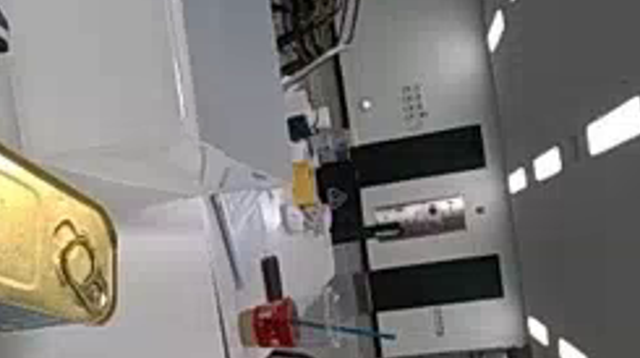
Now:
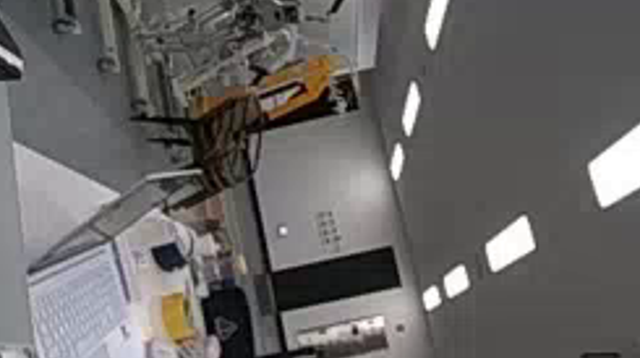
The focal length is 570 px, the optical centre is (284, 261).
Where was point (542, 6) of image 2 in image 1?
out of view
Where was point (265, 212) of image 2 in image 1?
[348, 86]
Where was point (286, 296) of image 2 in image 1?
[365, 172]
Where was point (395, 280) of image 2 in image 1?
[480, 161]
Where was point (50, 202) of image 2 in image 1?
hidden
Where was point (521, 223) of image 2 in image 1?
[633, 104]
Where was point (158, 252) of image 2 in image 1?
[292, 122]
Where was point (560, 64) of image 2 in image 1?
out of view
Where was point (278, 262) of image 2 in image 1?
[359, 137]
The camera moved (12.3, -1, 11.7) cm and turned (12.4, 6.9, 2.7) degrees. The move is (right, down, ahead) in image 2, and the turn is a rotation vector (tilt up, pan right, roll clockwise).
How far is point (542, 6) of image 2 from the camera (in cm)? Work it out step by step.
Match in image 1: out of view, so can't triangulate
Estimated depth ≈ 355.6 cm
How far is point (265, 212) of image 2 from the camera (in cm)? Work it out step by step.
Match in image 1: (348, 86)
Lens distortion: small
Corrected for the turn = (348, 86) rotated by (-12.4, -6.9, -2.7) degrees = (273, 214)
Shift in x = 273 - 265 = 8 px, too small to triangulate
Estimated depth ≈ 771.5 cm
